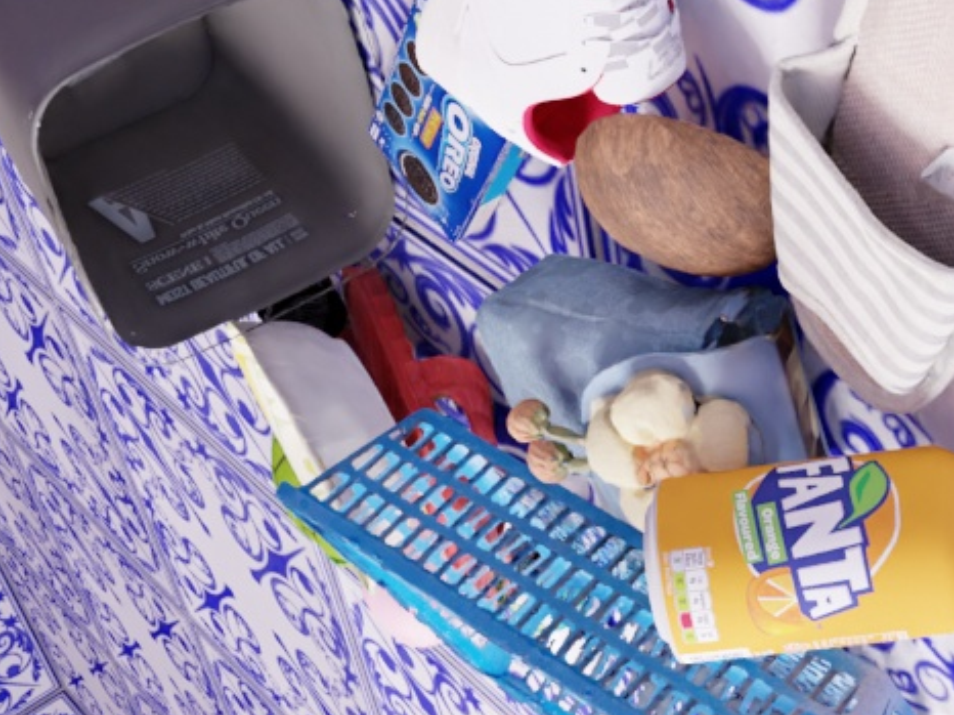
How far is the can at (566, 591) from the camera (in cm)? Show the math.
Endpoints: (598, 527), (550, 654)
Real size ≈ 8.7 cm
Size in the image = √((598 - 550)² + (654 - 527)²) = 136 px
Focal length ≈ 1880 px
Distance = focal length · real size / size in the image = 1880 · 8.7 / 136 = 120.3 cm
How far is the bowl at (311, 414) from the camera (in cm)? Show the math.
Endpoints: (254, 321), (308, 485)
Real size ≈ 10.6 cm
Size in the image = √((308 - 254)² + (485 - 321)²) = 173 px
Distance = focal length · real size / size in the image = 1880 · 10.6 / 173 = 115.2 cm
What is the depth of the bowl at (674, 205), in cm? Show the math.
Endpoints: (573, 169), (774, 223)
Real size ≈ 8.9 cm
Size in the image = √((774 - 573)² + (223 - 169)²) = 208 px
Distance = focal length · real size / size in the image = 1880 · 8.9 / 208 = 80.4 cm
